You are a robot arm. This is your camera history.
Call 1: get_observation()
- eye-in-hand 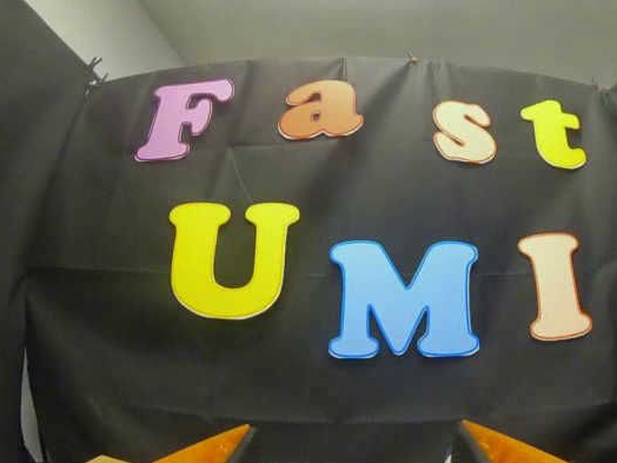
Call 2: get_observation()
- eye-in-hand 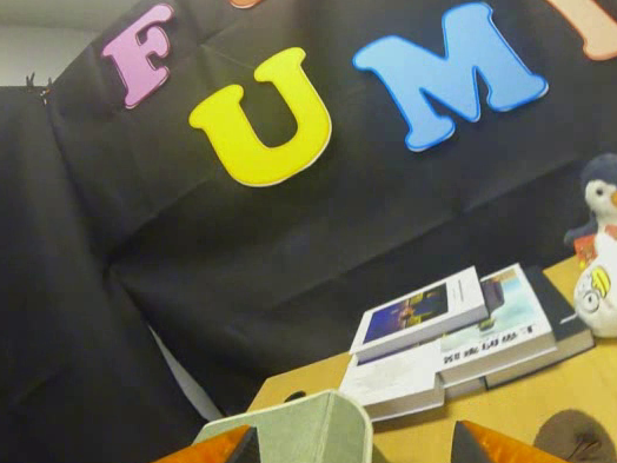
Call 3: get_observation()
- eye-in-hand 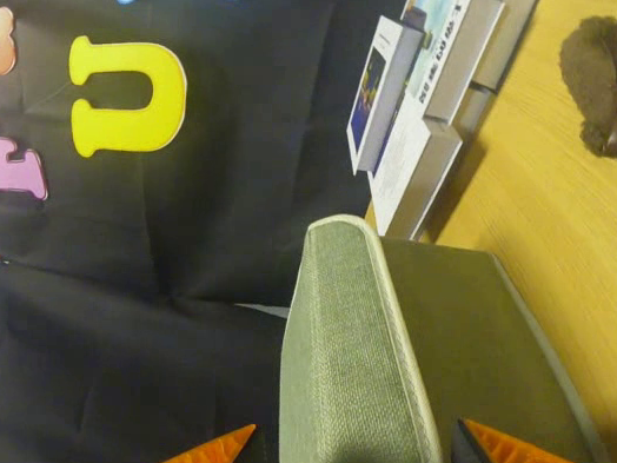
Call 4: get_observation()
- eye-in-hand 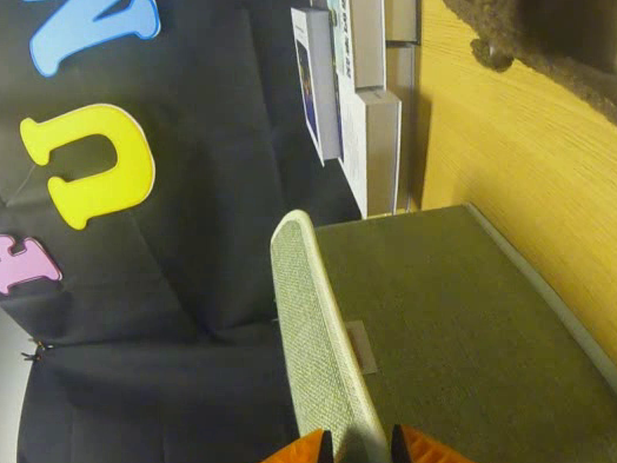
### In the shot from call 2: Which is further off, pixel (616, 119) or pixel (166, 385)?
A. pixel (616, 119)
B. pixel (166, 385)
B.

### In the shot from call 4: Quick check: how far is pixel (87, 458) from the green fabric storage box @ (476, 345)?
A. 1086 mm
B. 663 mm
A.

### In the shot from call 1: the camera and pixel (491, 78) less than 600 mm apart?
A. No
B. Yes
A.

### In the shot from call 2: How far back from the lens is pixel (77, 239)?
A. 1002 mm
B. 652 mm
A.

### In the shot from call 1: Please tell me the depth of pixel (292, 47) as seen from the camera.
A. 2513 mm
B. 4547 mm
A.

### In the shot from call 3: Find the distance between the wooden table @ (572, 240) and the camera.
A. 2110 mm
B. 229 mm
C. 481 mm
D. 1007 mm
B.

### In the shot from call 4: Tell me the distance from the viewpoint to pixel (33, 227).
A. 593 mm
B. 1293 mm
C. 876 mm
C.

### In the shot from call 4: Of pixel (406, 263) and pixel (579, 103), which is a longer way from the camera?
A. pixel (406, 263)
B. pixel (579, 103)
A.

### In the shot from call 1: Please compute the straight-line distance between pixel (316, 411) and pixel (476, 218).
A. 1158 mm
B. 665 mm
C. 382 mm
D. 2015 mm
B.

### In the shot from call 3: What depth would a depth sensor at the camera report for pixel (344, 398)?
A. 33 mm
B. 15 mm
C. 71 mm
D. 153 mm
D.

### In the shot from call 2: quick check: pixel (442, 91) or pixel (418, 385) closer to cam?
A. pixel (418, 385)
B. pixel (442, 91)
A.

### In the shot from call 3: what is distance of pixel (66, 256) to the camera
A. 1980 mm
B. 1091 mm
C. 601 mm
B.

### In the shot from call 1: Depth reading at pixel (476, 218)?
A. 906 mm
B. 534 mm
A.

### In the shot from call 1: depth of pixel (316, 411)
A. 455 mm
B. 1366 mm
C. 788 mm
C.

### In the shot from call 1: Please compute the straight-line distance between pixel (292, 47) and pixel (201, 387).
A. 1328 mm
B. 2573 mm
B.

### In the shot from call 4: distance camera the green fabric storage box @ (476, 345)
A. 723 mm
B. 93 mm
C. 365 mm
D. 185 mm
D.

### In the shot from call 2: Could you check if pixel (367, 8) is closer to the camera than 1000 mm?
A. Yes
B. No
A.

